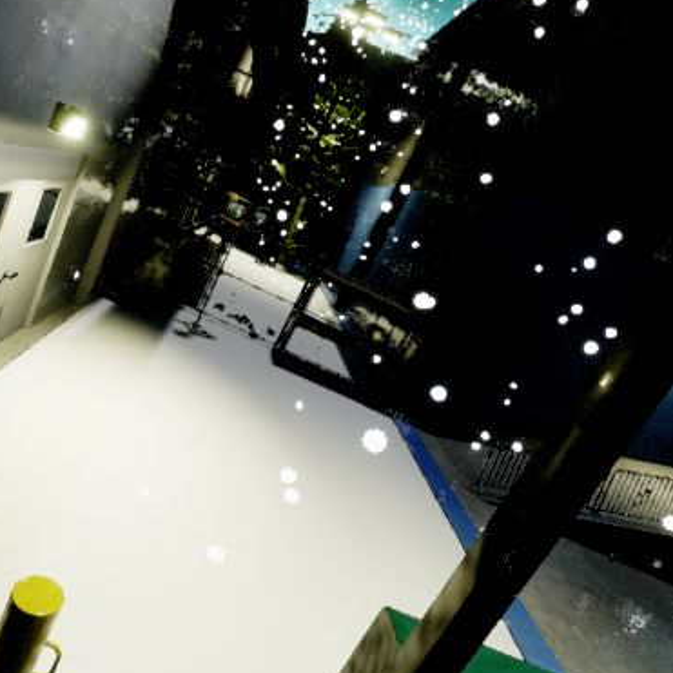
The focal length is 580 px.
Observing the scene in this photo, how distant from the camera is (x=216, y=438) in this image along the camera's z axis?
741 cm

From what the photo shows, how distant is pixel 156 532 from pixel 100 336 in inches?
178

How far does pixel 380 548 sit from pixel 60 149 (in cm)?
575

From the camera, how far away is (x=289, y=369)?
11.9 m

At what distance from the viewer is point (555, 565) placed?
9.21 meters

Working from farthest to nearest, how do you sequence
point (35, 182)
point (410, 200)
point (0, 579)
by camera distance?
point (410, 200), point (35, 182), point (0, 579)

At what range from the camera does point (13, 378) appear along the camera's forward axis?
243 inches

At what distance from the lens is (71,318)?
28.6ft

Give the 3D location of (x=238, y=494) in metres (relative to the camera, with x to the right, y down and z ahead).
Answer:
(-1.13, 1.79, 6.38)

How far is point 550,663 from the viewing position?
6.46m

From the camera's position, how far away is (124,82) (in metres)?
7.19

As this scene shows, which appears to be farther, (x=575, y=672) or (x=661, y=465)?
(x=661, y=465)

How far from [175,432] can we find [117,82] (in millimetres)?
4338

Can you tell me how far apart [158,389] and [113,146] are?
348 cm

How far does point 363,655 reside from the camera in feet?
12.4

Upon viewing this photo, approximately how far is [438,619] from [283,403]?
7560 millimetres

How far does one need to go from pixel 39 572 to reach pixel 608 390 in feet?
12.7

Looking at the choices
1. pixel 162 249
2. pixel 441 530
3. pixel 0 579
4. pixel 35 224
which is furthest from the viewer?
pixel 162 249

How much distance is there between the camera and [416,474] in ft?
32.7

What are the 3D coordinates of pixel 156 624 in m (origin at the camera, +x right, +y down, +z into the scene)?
(-1.34, 2.14, 4.05)

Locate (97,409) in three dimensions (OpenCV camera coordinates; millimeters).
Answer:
(-2861, 868, 6518)

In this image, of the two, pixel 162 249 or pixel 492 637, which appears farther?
pixel 162 249

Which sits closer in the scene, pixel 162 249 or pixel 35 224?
pixel 35 224
